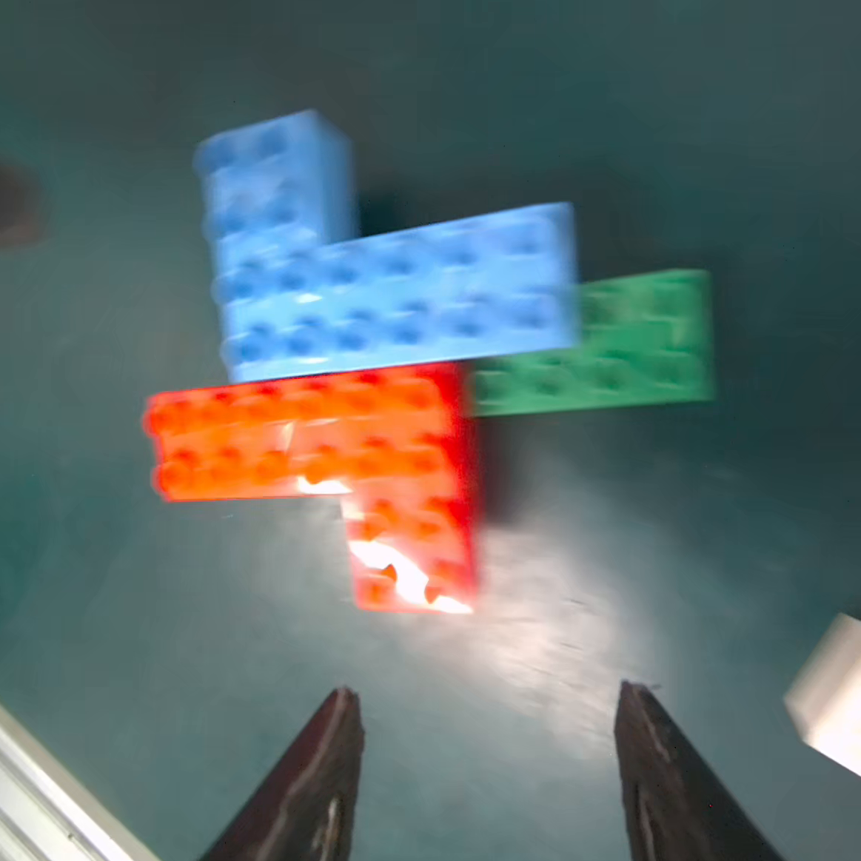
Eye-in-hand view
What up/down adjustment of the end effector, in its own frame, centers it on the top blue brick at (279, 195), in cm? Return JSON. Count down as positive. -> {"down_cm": -8.3}
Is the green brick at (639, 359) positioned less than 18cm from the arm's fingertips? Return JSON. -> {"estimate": true}
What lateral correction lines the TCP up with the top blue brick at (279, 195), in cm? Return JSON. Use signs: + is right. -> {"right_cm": -5.7}
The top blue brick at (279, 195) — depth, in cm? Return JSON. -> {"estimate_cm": 13.6}
